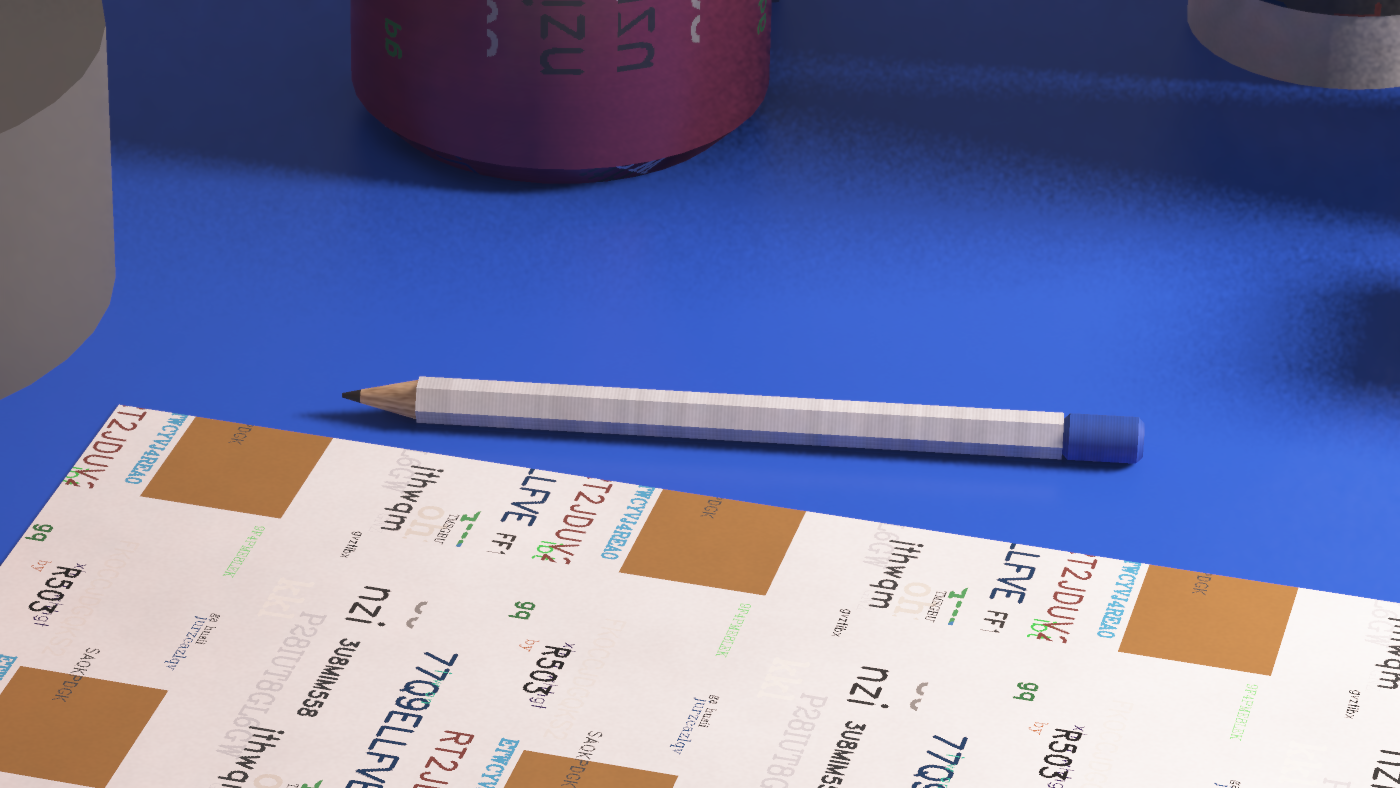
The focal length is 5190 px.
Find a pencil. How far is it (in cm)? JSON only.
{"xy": [761, 419], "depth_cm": 84.3}
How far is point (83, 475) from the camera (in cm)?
83.3
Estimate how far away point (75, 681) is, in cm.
78.0
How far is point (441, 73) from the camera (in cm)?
91.3
